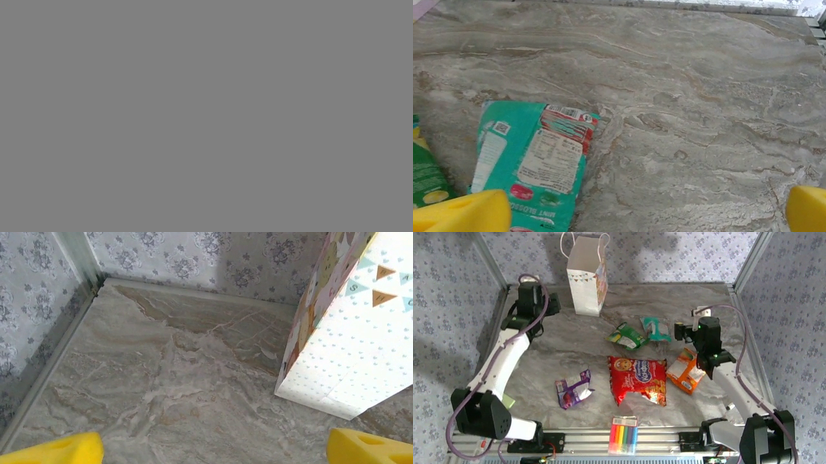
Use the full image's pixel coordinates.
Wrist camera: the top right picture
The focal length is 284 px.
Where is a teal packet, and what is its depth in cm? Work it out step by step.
Position in the image: (533, 167)
Opposite edges: (478, 156), (582, 178)
Size in the image = √((582 - 478)² + (178 - 156)²) = 106 px
Physical size ≈ 9.2 cm
Depth = focal length · physical size / size in the image = 284 · 9.2 / 106 = 24.6 cm
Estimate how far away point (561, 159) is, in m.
0.270
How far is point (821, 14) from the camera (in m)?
0.505
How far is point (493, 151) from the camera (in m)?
0.236
